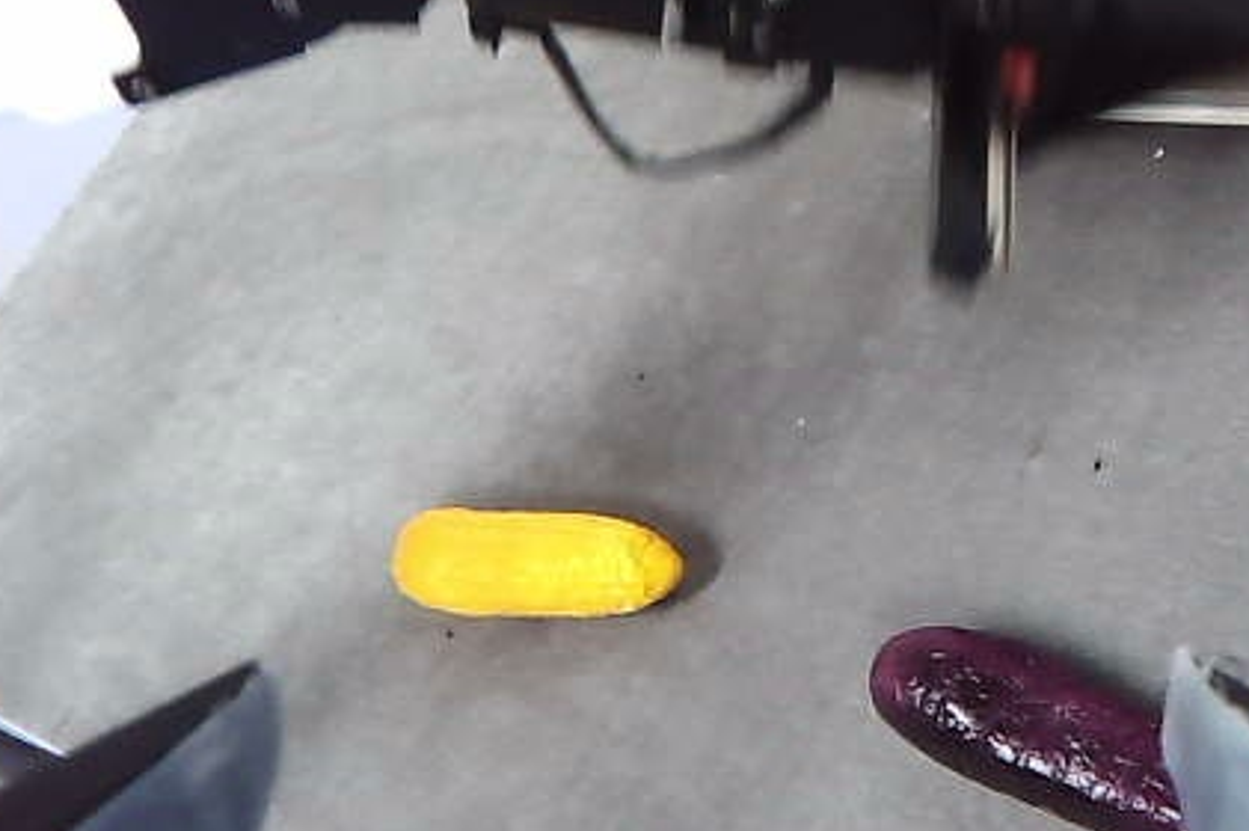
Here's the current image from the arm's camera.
Let's figure out how wide the corn is. No need to be exact. -> about 41 millimeters
whats closer to the camera the eggplant or the corn -> the eggplant
What is the true 3D distance from the corn at pixel (461, 559) to the eggplant at pixel (1007, 713)? No need to be exact. -> about 232 millimeters
